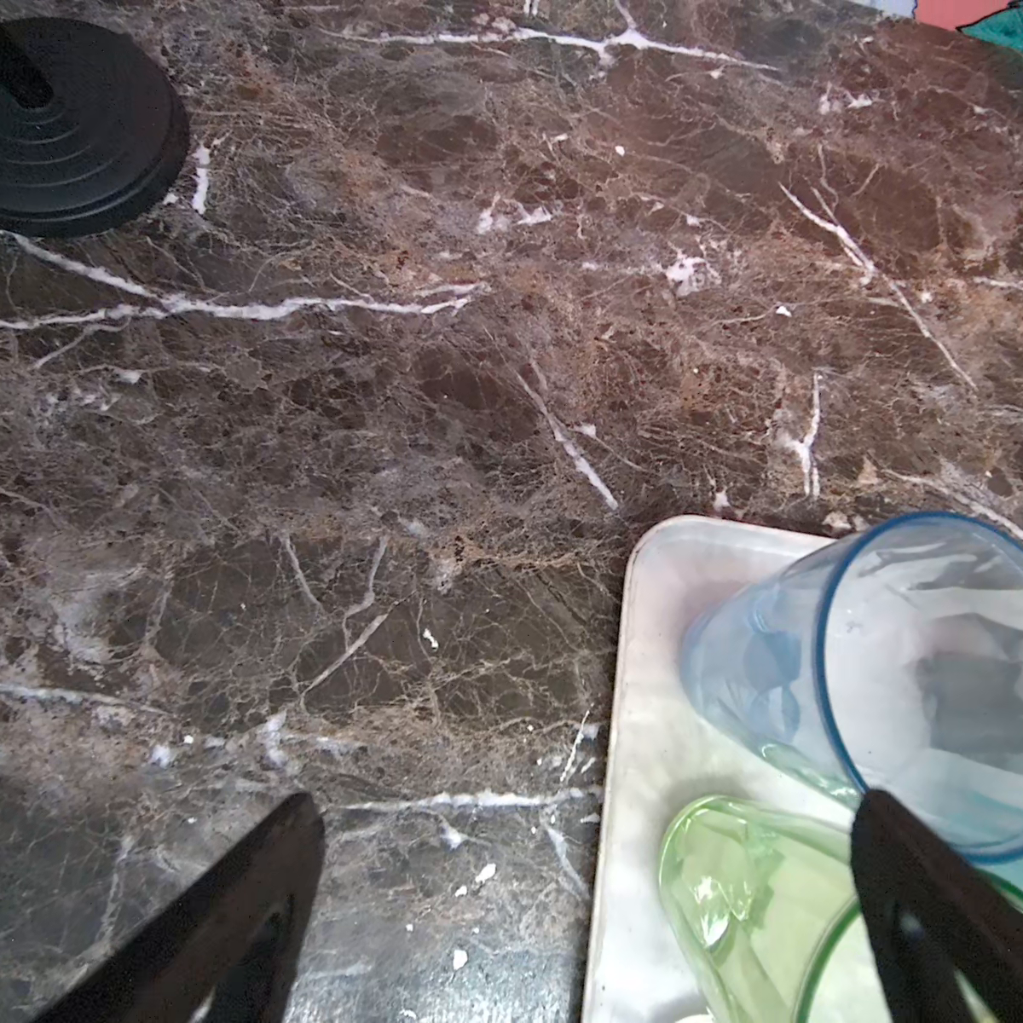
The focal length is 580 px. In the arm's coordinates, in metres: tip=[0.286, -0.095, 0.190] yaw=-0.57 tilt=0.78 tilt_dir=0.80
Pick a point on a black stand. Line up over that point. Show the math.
Black stand: pixel (49, 122)
Spot straight below the gripper: (510, 734)
Error right in the image ≈ -0.228 m
Error up in the image ≈ 0.261 m
Image right, in the arm's axes = (cos(yaw), sin(yaw)) = (cos(-0.57), sin(-0.57)) = (0.842, -0.540)
Image up, in the arm's axes = (-sin(yaw), cos(yaw)) = (0.540, 0.842)
Move = error right × image right + error up × image up = -0.228 × (0.842, -0.540) + 0.261 × (0.540, 0.842) = (-0.051, 0.343) m
New position = tip + move = (0.286, -0.095) + (-0.051, 0.343) = (0.235, 0.248) m
Distance to move = √((-0.051)² + 0.343²) = 0.347 m
Lined up already (within 0.02 m)? 0.347 ≥ 0.02, so no
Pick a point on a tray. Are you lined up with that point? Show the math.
Tray: pixel (675, 761)
Spot straight below the gripper: (510, 734)
Error right in the image ≈ 0.077 m
Error up in the image ≈ -0.012 m
Image right, in the arm's axes = (cos(yaw), sin(yaw)) = (cos(-0.57), sin(-0.57)) = (0.842, -0.540)
Image up, in the arm's axes = (-sin(yaw), cos(yaw)) = (0.540, 0.842)
Move = error right × image right + error up × image up = 0.077 × (0.842, -0.540) + (-0.012) × (0.540, 0.842) = (0.058, -0.052) m
New position = tip + move = (0.286, -0.095) + (0.058, -0.052) = (0.344, -0.147) m
Distance to move = √(0.058² + (-0.052)²) = 0.078 m
Lined up (within 0.02 m)? 0.078 ≥ 0.02, so no
